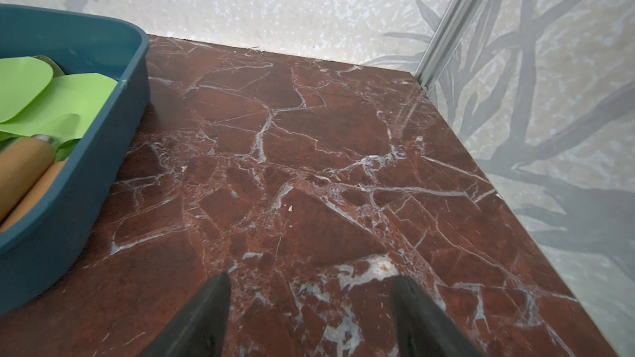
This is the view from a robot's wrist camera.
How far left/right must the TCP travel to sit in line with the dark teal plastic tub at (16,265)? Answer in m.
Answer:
0.137 meters left
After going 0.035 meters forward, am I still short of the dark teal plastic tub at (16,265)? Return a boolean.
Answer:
False
